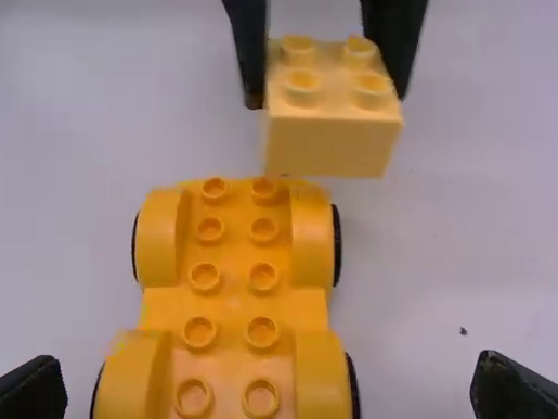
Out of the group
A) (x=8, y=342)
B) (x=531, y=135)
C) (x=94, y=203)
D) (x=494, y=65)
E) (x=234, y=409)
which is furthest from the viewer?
(x=494, y=65)

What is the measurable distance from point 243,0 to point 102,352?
0.350 ft

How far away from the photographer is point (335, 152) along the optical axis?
103mm

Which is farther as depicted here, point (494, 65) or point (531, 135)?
point (494, 65)

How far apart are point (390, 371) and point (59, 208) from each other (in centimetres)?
13.3

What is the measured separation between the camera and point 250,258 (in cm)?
12.3

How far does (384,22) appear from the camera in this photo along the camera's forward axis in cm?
12.0

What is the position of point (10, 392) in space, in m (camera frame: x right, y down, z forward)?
(-0.049, 0.033, 0.074)

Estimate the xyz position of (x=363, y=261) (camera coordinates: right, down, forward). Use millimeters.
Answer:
(29, 18, 148)

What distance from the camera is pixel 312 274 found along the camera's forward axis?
11.8 cm

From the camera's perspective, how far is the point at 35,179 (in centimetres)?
17.2

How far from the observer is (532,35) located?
23.6 centimetres

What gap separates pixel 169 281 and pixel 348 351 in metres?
0.057

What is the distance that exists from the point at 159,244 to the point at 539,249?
0.422ft

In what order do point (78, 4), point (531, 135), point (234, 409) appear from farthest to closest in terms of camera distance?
1. point (78, 4)
2. point (531, 135)
3. point (234, 409)

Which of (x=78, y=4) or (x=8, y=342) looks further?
(x=78, y=4)

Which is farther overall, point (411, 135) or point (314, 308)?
point (411, 135)

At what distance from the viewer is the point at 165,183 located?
0.170 m

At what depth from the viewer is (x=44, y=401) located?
85mm

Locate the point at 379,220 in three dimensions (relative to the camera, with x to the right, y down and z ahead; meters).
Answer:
(0.037, 0.004, 0.158)

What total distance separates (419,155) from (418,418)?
4.07 inches

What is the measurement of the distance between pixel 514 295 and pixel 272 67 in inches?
4.16

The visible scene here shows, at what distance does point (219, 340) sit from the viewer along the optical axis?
10.7 centimetres
